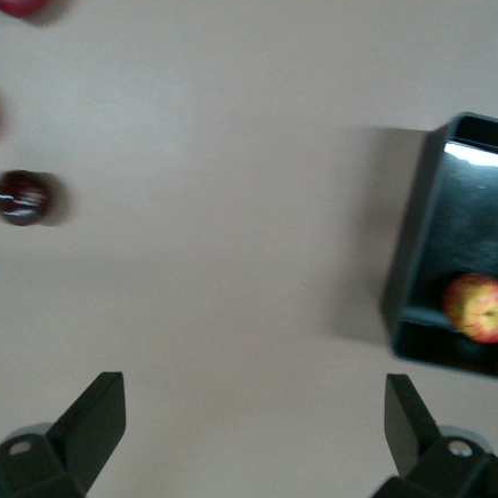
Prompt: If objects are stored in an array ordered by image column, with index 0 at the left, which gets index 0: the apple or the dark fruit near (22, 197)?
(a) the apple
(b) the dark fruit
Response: (b) the dark fruit

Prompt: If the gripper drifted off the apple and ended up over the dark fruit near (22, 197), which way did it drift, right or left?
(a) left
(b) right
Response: (a) left

